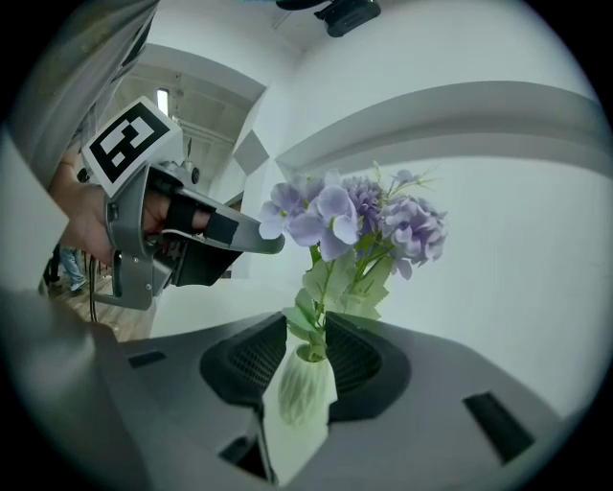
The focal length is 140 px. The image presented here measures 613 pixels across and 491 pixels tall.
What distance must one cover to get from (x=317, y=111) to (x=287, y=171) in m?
0.40

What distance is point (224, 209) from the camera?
0.312 ft

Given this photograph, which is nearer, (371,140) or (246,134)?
(371,140)

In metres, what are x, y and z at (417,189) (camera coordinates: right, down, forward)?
(0.353, -0.176, 0.384)

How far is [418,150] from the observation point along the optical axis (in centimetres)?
36.9

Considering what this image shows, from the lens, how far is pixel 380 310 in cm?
45.1

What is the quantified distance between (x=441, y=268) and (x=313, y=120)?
767mm

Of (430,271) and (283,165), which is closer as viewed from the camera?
(430,271)

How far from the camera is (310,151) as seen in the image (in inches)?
26.72

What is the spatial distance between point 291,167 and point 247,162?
410mm

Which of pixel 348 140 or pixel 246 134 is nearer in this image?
pixel 348 140

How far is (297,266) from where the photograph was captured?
807 mm

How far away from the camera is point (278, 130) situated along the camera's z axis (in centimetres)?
81.3

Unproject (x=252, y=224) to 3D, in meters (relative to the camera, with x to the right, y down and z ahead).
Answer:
(-0.044, -0.016, 0.113)

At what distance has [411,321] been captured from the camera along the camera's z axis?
0.37 metres

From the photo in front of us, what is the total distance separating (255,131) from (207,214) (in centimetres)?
96.7

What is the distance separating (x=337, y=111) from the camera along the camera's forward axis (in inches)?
17.33
